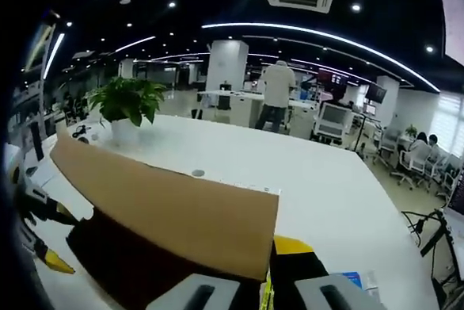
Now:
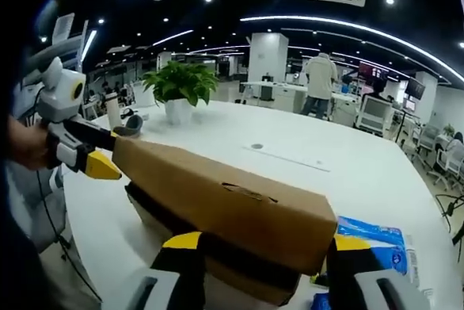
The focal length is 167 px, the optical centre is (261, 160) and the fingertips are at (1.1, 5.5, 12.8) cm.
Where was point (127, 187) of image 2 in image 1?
[68, 240]
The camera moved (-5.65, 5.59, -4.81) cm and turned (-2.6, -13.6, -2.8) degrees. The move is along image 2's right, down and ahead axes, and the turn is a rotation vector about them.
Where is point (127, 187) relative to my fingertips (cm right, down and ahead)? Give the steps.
Same point in image 1: (68, 240)
Lens distortion: too large to triangulate
Depth ≈ 20.7 cm
Right of the camera ≈ -22.1 cm
Down from the camera ≈ 4.5 cm
Offset = (right, down, depth) − fingertips = (-22.1, 4.5, 20.7) − (1.1, 5.5, 12.8) = (-23.2, -1.0, 7.9) cm
Between the fingers? no
